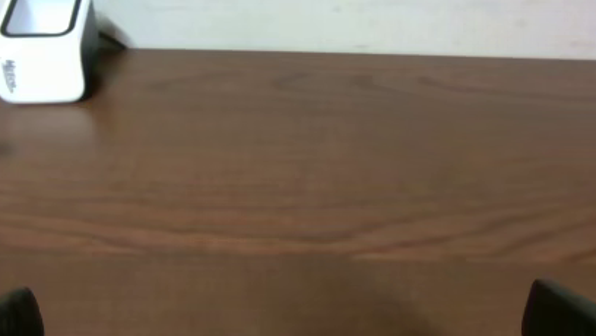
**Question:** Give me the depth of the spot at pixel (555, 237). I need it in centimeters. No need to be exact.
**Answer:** 34

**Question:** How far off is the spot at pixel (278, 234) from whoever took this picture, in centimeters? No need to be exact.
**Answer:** 33

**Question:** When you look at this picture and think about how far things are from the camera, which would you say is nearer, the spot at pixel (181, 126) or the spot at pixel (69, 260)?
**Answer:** spot at pixel (69, 260)

